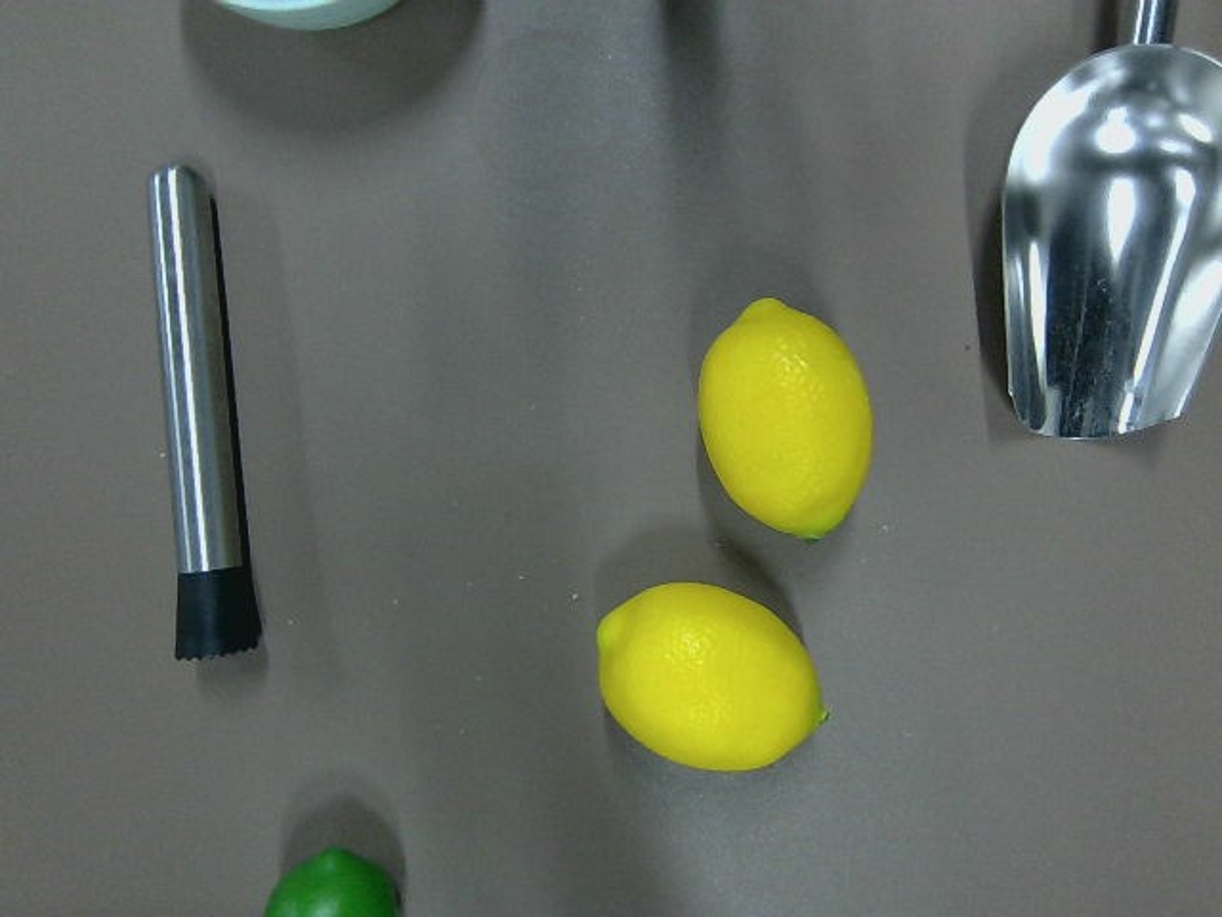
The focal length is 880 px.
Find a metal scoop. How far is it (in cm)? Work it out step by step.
Pixel: (1114, 180)
Endpoints: (1112, 50), (1112, 434)
Apparent span = 434 - 50 = 384 px
Actual span ≈ 14.7 cm
Distance from the camera = focal length · actual span / apparent span = 880 · 14.7 / 384 = 33.7 cm
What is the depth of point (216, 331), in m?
0.375
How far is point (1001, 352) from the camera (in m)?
0.372
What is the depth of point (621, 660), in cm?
32.7
